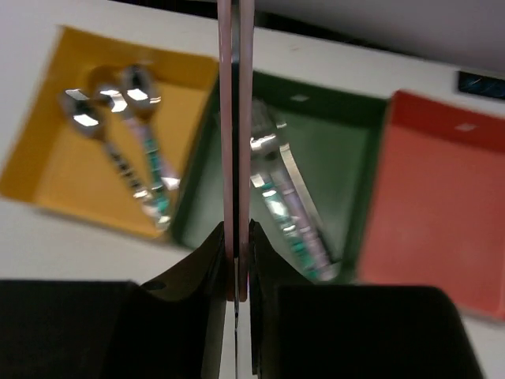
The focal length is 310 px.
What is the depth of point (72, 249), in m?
0.348
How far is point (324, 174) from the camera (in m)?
0.362
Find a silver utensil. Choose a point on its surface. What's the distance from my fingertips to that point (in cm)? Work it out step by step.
Where the fingertips would meet: at (239, 228), depth ≈ 14.9 cm
Silver utensil: at (81, 114), depth ≈ 36.0 cm
Ahead = object depth - fingertip depth = 36.0 - 14.9 = 21.1 cm
Right of the fingertips ≈ -19.5 cm
Down from the fingertips ≈ -11.1 cm
Total distance = sqrt(ahead^2 + right^2 + down^2) = sqrt(21.1^2 + (-19.5)^2 + (-11.1)^2) = 30.8 cm
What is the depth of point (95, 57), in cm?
37.5
